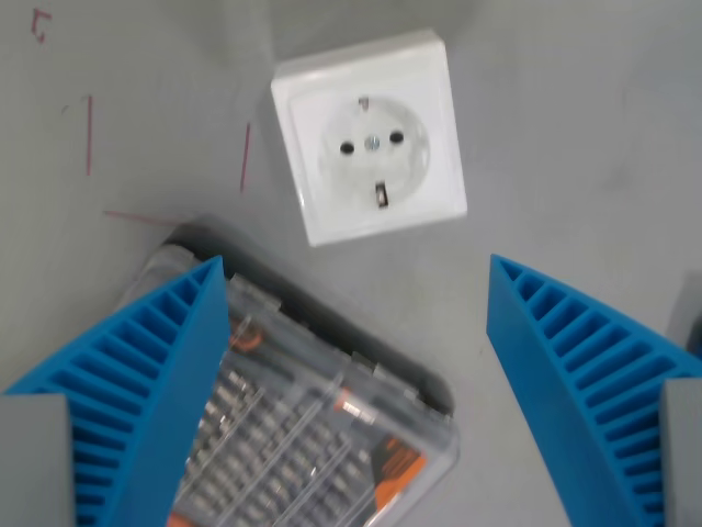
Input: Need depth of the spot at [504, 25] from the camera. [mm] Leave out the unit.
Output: 266
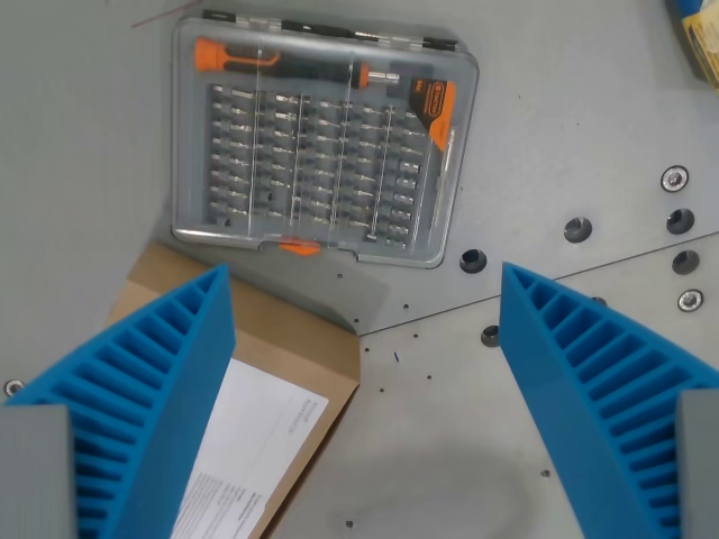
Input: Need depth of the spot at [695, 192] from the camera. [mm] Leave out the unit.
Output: 439
